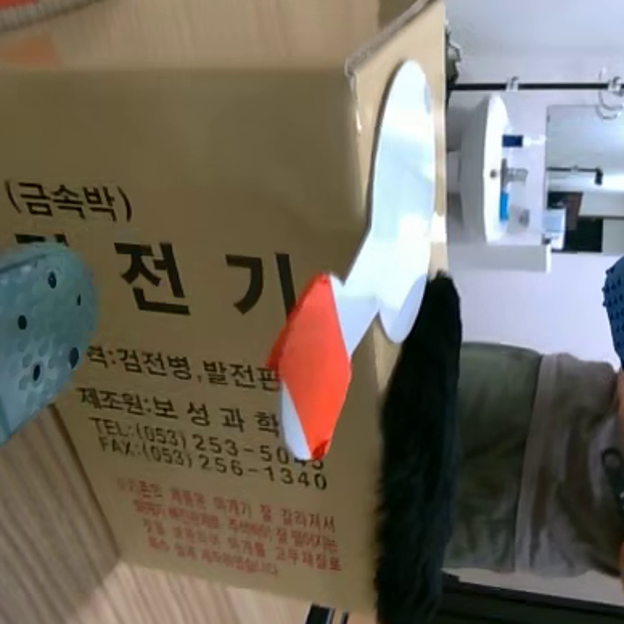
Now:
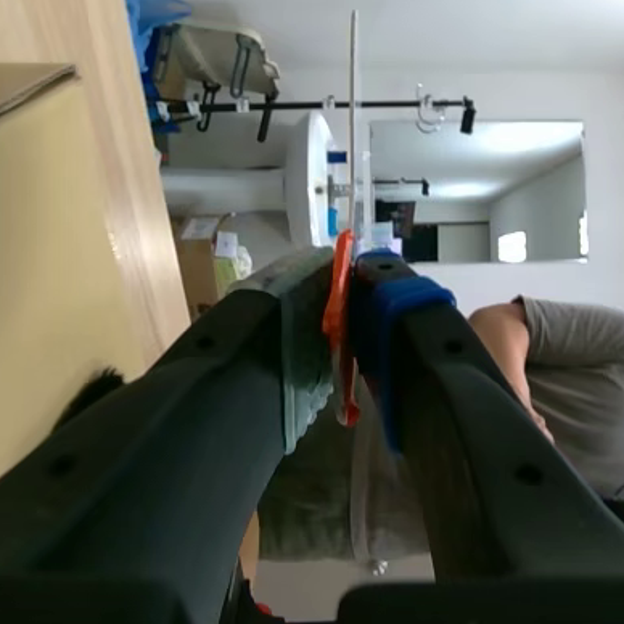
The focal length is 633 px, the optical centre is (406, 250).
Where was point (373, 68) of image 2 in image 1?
[552, 51]
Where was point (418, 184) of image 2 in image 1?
[592, 172]
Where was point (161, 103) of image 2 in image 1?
hidden
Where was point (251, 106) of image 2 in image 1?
hidden
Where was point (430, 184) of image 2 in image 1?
[604, 173]
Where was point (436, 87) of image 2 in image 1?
[621, 70]
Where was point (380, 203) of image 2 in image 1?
[549, 191]
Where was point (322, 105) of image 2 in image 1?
[505, 86]
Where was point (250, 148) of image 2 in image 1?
hidden
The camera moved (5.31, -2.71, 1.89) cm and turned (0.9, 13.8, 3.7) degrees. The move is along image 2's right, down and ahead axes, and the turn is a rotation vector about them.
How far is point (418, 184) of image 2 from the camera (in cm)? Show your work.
Match in image 1: (592, 172)
Lens distortion: small
With the camera's turn undone = (592, 172) rotated by (-0.9, -13.8, -3.7) degrees = (430, 178)
Shift in x = 430 - 418 = 12 px
Pixels from centre = 430 - 406 = 24 px
Depth = (focal length · move right - pixels from centre · move ahead) / shift = (633 · 5.31 - 24 · 1.89) / 12 = (3361.23 - 45.36) / 12 = 3315.87 / 12 = 276.3 cm
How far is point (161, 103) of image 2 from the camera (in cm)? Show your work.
Match in image 1: hidden, so can't triangulate
Depth ≈ 183.0 cm
